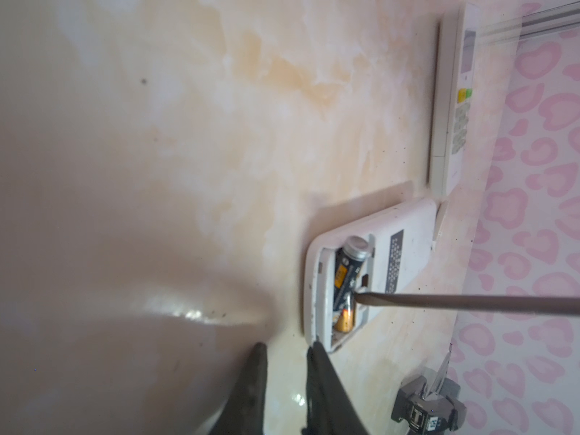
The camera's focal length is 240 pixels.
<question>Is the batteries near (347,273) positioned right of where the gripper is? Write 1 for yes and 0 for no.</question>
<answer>1</answer>
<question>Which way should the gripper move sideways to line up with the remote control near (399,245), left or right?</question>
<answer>Right.</answer>
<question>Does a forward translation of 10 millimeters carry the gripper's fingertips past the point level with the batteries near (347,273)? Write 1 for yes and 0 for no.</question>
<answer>0</answer>
